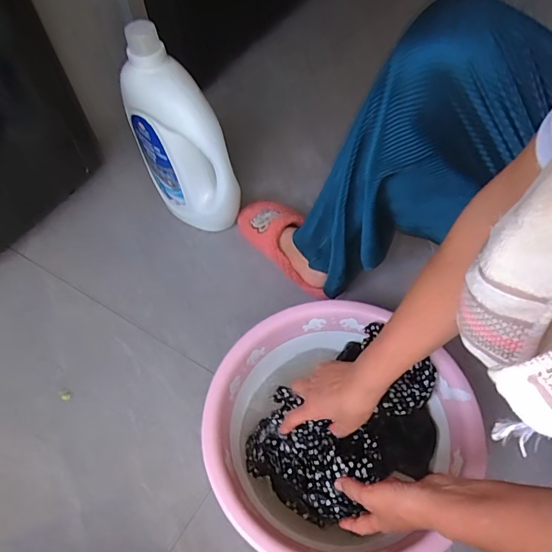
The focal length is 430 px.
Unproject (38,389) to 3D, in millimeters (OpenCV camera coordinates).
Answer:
(-405, 193, 731)

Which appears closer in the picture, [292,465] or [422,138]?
[422,138]

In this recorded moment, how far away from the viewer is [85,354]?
2.518ft

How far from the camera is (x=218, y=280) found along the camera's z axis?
86.0cm

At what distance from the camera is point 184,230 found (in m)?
0.91

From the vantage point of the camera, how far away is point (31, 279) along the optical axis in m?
0.84

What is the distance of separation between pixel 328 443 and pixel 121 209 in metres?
0.62

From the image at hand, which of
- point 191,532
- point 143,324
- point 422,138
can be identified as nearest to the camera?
point 422,138

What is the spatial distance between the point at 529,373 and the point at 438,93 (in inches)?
13.06

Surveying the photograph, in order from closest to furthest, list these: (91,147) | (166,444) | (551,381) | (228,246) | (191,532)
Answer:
(551,381) < (191,532) < (166,444) < (228,246) < (91,147)

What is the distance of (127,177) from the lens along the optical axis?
0.93 meters

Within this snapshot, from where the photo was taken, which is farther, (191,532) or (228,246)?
(228,246)

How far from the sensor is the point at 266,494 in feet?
1.94

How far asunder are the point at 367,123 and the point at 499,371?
0.38m

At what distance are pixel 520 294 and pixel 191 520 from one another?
57.2cm

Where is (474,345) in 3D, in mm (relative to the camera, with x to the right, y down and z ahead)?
(133, 47, 289)

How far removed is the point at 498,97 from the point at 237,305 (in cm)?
55.2

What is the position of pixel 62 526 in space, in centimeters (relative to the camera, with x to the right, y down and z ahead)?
(-31.0, 36.4, 61.5)

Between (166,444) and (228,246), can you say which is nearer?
(166,444)

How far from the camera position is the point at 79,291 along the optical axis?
32.49 inches

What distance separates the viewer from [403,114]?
481mm

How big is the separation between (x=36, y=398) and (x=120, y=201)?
411 mm

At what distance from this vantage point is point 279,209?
0.87 meters
